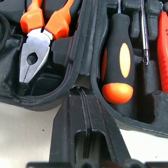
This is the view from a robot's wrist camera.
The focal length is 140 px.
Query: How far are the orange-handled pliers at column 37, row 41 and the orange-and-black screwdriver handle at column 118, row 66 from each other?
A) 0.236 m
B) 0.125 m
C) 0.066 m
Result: C)
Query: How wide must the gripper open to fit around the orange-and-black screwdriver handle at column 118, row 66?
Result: 0.023 m.
